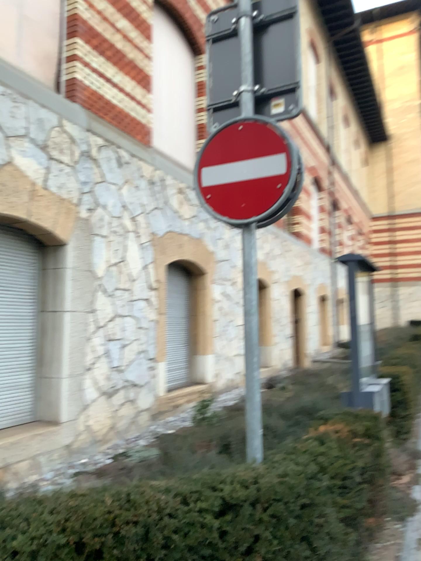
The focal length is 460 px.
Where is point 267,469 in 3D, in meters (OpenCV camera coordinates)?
(0.27, 0.89, 2.12)

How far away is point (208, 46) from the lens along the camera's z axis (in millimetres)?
2768

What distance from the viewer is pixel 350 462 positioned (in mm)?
2613

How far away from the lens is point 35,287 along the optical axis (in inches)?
188

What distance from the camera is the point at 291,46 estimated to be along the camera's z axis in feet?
8.13

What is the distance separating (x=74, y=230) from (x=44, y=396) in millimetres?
1722

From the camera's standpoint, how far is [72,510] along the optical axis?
63.6 inches

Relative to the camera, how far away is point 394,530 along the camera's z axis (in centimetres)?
323

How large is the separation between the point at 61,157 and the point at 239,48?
2.79 metres

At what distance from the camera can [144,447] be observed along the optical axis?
4.28 metres

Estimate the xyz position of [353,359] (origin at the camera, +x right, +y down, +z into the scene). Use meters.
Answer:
(1.24, 0.73, 4.00)

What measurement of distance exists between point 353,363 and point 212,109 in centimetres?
249

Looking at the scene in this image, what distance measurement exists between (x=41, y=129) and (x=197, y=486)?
155 inches

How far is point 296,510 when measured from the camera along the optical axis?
1.99 meters

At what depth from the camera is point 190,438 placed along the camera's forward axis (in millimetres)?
4371

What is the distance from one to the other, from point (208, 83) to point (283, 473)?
85.4 inches

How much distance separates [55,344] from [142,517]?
3352 mm

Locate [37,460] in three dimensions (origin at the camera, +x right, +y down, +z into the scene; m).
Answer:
(-1.56, 1.69, 4.21)
